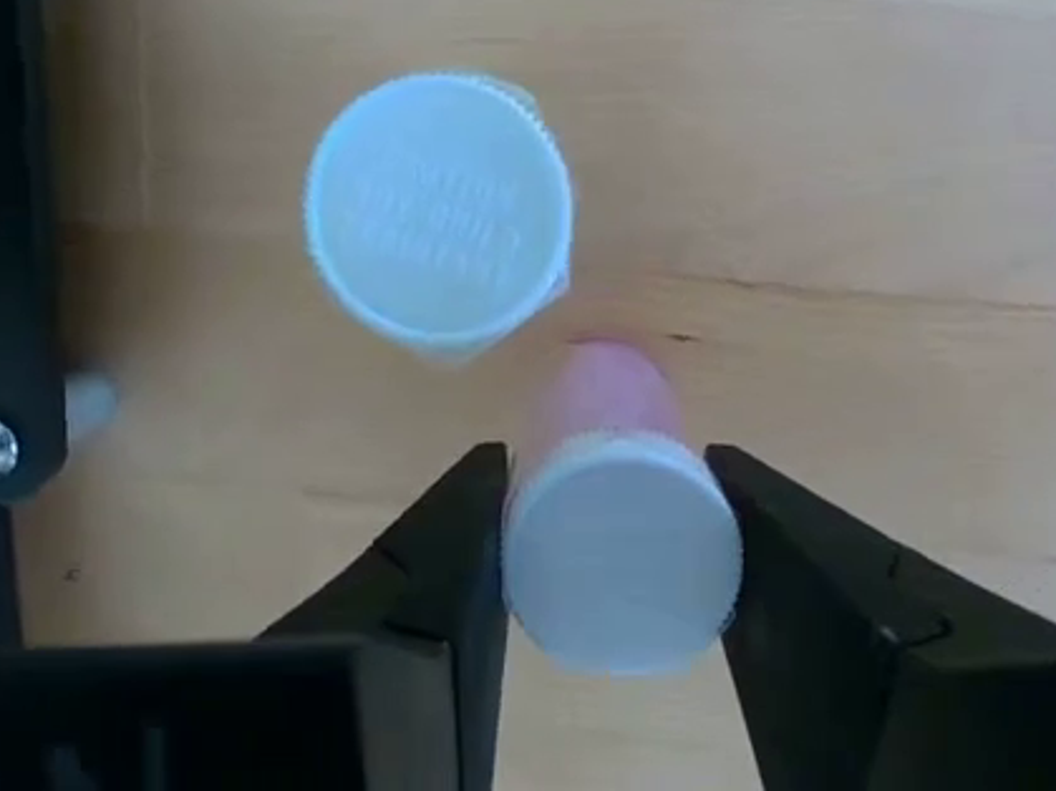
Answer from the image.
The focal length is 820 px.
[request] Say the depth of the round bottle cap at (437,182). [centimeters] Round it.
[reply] Close to 8cm.
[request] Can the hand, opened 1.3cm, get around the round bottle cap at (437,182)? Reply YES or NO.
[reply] NO.
